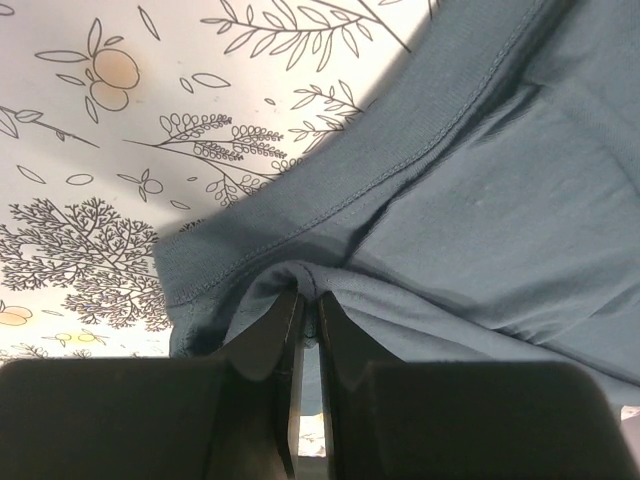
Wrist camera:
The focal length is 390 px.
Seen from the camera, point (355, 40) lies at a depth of 10 centimetres.
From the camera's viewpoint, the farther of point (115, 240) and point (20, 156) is point (115, 240).
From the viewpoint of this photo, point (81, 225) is 13 centimetres away.
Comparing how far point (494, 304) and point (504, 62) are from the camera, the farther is point (494, 304).
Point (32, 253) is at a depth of 13 centimetres.
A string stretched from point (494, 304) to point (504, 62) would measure 15 centimetres.
